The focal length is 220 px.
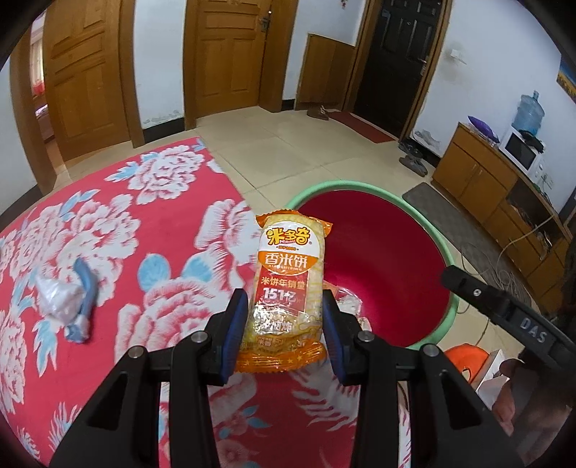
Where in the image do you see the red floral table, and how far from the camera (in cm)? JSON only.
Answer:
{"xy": [108, 223], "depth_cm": 19.0}

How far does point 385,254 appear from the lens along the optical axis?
0.358 m

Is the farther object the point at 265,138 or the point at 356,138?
the point at 356,138

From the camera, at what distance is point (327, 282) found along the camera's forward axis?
436 millimetres

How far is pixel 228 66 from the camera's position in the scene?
4.926ft

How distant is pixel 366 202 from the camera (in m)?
0.317

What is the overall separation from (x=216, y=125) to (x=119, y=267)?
5.856 ft

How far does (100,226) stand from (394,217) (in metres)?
0.398

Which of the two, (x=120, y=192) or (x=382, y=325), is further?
(x=382, y=325)

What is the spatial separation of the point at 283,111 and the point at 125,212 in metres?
2.192

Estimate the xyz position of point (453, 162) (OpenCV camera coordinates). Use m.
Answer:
(1.243, -0.561, 1.225)

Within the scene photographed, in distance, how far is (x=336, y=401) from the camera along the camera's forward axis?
0.120 meters

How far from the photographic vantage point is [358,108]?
2309 millimetres

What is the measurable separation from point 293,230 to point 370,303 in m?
0.367

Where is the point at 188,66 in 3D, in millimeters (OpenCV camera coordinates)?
(-702, -1243, 1132)

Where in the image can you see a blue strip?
(89, 292)

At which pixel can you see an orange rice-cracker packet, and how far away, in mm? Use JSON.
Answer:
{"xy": [288, 274], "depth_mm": 113}

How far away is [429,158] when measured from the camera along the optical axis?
71.21 inches

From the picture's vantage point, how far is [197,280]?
0.555 ft

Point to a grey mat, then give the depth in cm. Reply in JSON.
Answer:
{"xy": [450, 216], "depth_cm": 124.4}

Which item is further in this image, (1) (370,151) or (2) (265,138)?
(1) (370,151)
